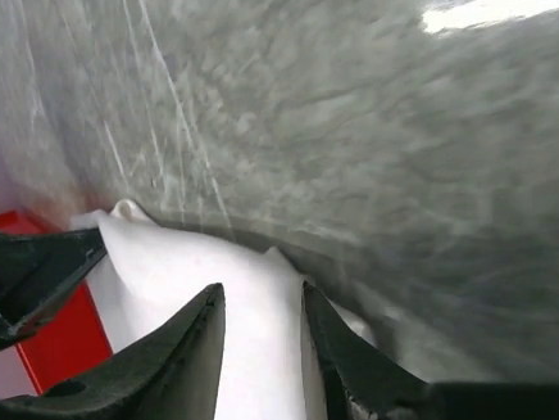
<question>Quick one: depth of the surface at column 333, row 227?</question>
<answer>152 millimeters</answer>
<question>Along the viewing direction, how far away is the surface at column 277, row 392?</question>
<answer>192 millimeters</answer>
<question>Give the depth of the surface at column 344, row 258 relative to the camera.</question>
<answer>154 millimeters</answer>
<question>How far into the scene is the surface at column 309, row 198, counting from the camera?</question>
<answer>157 millimeters</answer>
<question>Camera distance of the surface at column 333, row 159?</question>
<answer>142 millimeters</answer>
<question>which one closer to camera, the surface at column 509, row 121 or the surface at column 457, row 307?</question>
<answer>the surface at column 509, row 121</answer>
